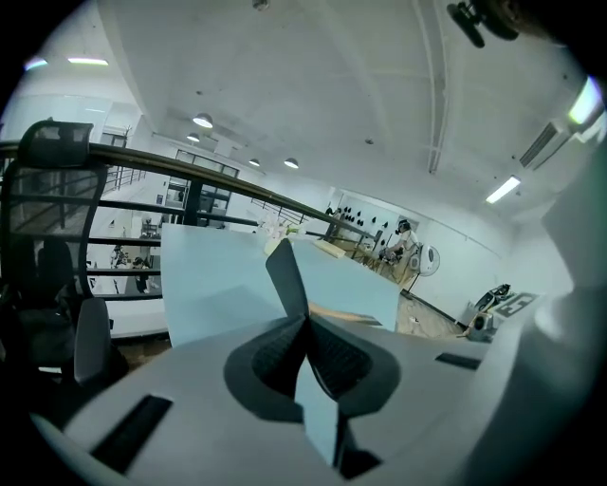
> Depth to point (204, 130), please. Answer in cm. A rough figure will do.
approximately 356 centimeters
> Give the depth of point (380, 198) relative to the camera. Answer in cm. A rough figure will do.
approximately 340 centimeters
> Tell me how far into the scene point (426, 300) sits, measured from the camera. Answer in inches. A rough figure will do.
approximately 105 inches
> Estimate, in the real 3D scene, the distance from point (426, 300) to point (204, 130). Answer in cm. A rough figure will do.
approximately 835 centimeters
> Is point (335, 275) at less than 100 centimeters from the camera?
yes
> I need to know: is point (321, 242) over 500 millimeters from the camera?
yes
